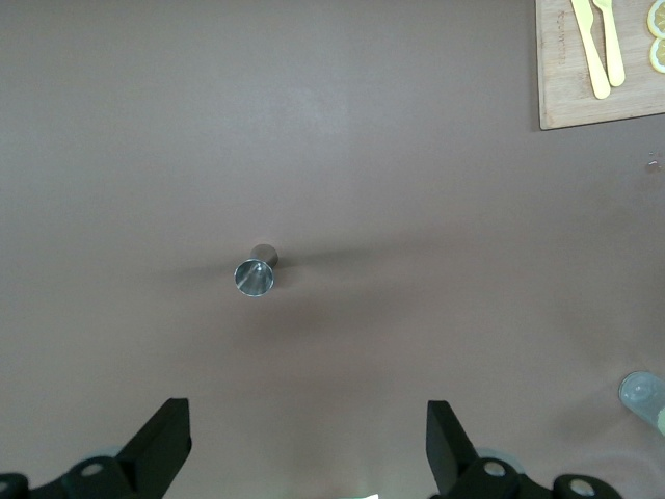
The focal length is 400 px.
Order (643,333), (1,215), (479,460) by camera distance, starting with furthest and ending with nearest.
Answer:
(643,333) > (1,215) > (479,460)

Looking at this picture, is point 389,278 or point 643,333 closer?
point 389,278

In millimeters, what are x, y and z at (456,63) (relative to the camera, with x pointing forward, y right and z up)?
(565, 171, 268)

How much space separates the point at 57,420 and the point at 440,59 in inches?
31.82

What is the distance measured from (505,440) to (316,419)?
338mm

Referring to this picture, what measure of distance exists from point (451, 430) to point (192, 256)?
54.1cm

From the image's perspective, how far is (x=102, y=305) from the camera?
0.607m

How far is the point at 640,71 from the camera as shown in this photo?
56.2 centimetres

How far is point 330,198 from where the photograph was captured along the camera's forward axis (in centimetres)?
59.5

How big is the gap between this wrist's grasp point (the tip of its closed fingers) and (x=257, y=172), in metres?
0.465

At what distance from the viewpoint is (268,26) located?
54.0cm

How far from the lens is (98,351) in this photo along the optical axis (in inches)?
24.51

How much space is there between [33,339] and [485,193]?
2.378 feet

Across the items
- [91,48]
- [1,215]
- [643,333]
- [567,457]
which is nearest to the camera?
[91,48]

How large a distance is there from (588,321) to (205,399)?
2.122 ft

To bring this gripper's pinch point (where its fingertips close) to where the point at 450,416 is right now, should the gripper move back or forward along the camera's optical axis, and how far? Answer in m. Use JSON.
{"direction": "back", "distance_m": 0.024}

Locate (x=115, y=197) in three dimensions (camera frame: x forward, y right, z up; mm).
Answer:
(575, -316, 82)

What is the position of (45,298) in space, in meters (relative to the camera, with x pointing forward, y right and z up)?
(0.599, -0.437, -0.068)

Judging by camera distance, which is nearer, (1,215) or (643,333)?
(1,215)

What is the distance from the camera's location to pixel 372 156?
0.586m

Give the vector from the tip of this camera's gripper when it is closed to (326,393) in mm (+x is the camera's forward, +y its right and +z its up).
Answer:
(501, -5, -169)

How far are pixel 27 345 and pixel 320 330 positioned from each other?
0.450 m

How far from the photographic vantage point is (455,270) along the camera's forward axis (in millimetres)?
633

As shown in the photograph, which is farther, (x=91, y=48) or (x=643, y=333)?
(x=643, y=333)

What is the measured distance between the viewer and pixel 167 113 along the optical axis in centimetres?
55.5

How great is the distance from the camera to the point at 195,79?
1.798 feet

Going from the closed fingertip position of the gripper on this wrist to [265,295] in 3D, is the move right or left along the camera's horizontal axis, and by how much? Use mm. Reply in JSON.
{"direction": "left", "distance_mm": 98}
